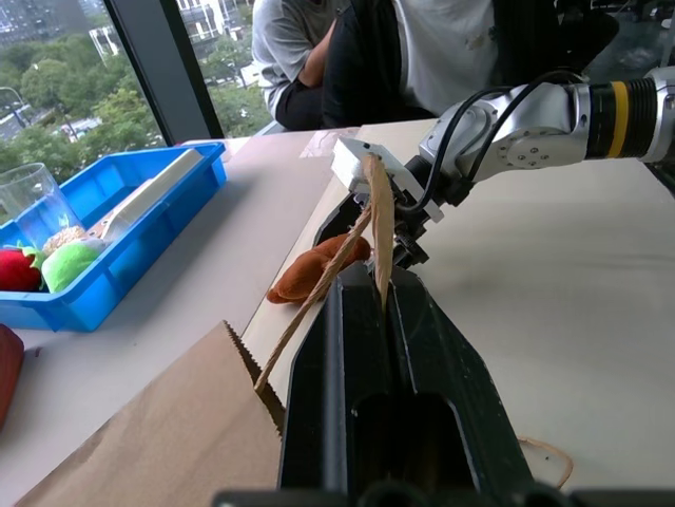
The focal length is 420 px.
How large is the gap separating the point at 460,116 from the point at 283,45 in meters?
0.901

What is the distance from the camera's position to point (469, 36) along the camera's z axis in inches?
32.73

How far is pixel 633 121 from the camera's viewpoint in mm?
286

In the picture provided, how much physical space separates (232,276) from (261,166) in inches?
10.81

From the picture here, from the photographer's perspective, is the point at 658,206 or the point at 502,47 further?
the point at 502,47

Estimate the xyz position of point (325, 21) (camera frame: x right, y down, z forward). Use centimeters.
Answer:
(-2.9, -62.4, 110.4)

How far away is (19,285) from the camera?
44.9 cm

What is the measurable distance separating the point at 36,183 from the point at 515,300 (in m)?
0.525

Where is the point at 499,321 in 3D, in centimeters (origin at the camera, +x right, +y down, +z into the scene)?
(12.6, 5.1, 32.2)

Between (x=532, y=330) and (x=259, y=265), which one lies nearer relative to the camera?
(x=532, y=330)

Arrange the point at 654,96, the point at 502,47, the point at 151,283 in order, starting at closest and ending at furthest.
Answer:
1. the point at 654,96
2. the point at 151,283
3. the point at 502,47

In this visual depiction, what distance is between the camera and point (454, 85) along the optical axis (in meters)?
0.875

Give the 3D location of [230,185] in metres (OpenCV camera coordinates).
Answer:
(-0.158, -0.105, 0.625)

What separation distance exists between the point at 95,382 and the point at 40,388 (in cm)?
5.6

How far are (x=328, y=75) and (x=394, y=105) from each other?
0.154 m

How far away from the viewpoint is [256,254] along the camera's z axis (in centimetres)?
46.9

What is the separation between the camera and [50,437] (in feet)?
1.065

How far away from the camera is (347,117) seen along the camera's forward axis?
909 mm

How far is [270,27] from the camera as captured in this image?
41.79 inches

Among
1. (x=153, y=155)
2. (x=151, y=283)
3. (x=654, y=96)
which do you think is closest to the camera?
(x=654, y=96)

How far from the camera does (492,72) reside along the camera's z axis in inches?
34.06

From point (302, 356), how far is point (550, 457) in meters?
0.231

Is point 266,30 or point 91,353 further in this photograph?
point 266,30
